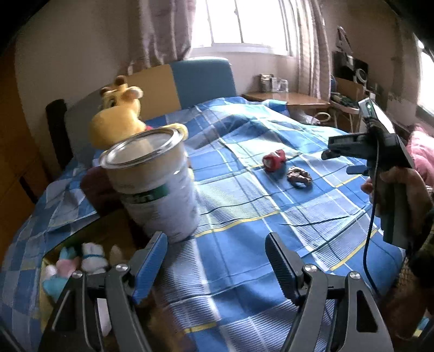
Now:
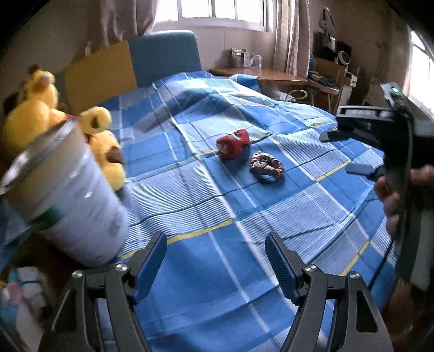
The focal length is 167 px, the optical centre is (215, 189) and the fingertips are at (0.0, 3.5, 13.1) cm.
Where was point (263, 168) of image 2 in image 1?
[297, 177]
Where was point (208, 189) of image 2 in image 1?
[258, 191]
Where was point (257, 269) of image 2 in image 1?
[297, 241]
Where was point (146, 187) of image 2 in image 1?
[211, 189]
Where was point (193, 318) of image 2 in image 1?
[253, 274]
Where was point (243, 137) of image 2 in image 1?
[282, 155]
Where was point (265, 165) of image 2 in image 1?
[299, 175]
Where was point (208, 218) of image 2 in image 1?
[261, 209]
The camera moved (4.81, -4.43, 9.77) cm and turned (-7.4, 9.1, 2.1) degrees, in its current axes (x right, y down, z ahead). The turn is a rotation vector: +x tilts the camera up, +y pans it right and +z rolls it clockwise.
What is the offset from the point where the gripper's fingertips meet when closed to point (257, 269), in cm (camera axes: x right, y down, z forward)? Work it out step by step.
In image 1: (297, 241)
Lens distortion: significant, but it mostly cancels in the depth
Without the rotation = (297, 241) rotated by (7.4, -9.1, -2.1) degrees = (266, 213)
Parallax in y = 213 - 269 = -56 px
Pixels from centre = 213 - 189 = 24 px
Depth = (focal length * move down - pixels from centre * move ahead) / parallax = (167 * (-4.43) - 24 * 9.77) / (-56) = (-739.81 - 234.48) / (-56) = -974.29 / (-56) = 17.4 cm
Right of the camera ≈ 4.9 cm
Down from the camera ≈ 9.3 cm
Offset = (right, down, depth) - fingertips = (4.9, 9.3, 17.4) - (0.0, 3.5, 13.1) = (4.9, 5.8, 4.3) cm
Is that point where the fingertips would close? no
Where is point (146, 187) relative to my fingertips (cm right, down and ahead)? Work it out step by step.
In image 1: (211, 189)
Lens distortion: too large to triangulate
Estimated depth ≈ 26.7 cm
Right of the camera ≈ -11.8 cm
Down from the camera ≈ -0.2 cm
Offset = (right, down, depth) - fingertips = (-11.8, -0.2, 26.7) - (0.0, 3.5, 13.1) = (-11.8, -3.7, 13.6) cm
Is that point where the fingertips would close? no
